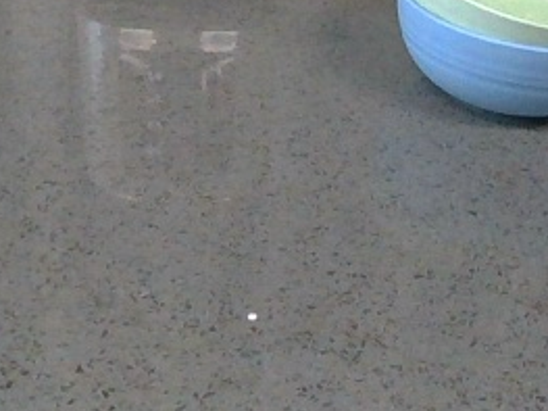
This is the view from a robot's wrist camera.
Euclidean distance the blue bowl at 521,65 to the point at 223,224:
16.1 cm.
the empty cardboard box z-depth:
Not in this picture.
